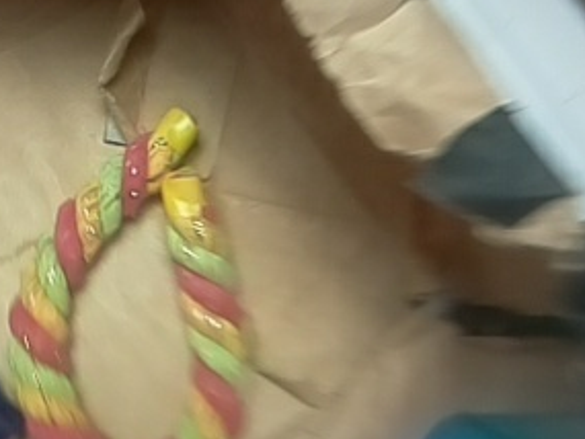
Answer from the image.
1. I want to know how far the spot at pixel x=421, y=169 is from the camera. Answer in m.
0.135
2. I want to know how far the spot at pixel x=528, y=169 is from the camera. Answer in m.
0.130
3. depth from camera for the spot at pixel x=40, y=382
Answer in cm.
18.7
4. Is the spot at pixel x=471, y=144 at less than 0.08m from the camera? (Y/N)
N
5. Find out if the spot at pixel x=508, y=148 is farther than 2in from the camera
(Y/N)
Y
